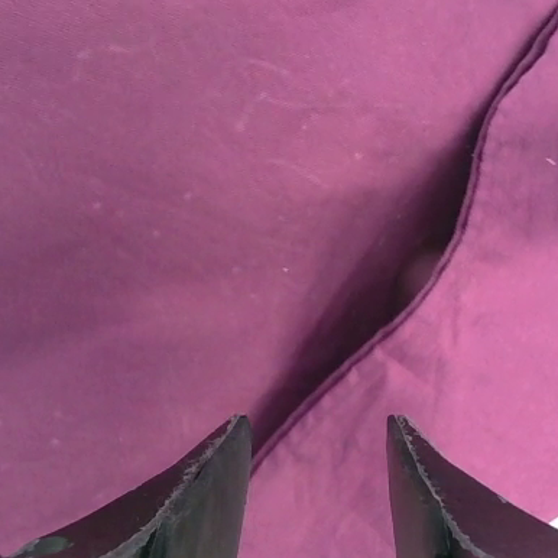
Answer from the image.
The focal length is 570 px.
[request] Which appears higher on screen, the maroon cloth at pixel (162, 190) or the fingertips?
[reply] the maroon cloth at pixel (162, 190)
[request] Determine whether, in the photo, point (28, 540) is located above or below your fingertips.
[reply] below
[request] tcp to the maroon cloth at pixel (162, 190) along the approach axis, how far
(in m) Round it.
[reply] 0.06 m
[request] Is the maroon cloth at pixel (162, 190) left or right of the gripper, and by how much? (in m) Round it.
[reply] 0.05 m to the left
